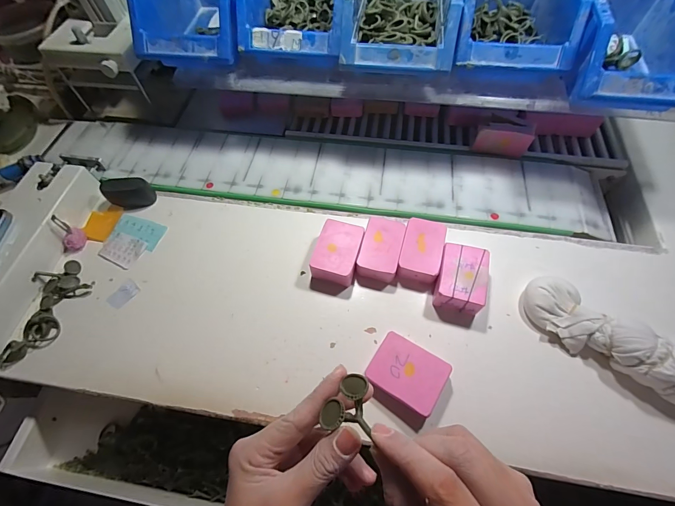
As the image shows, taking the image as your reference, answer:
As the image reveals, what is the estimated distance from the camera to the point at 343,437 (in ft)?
0.657

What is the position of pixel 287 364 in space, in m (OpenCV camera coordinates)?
(-0.053, 0.118, 0.347)

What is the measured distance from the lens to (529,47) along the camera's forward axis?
0.350 meters

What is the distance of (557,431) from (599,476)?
43 mm

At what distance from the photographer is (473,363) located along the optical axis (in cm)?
34.3

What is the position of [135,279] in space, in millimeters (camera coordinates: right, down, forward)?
(-245, 32, 398)

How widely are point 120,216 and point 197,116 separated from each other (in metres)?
0.207

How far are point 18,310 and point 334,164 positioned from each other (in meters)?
0.419

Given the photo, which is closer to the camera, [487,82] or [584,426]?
[584,426]

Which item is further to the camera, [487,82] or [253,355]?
[487,82]

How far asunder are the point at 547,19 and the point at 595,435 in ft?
1.508

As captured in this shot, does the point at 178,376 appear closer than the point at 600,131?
Yes

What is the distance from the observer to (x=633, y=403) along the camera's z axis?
0.317 meters

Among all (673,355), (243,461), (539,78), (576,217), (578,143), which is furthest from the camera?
(578,143)

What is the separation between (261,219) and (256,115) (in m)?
0.202

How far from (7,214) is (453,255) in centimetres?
52.2

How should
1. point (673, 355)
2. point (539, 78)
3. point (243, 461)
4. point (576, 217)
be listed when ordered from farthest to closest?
1. point (576, 217)
2. point (539, 78)
3. point (673, 355)
4. point (243, 461)

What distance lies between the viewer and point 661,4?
38.5 cm

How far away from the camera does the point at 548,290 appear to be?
0.352 metres

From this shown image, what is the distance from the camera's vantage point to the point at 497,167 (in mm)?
463

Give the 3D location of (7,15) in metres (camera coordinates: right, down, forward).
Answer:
(-0.620, -0.447, 0.616)

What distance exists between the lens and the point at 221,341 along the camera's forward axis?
0.361 metres

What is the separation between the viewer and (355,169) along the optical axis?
465mm
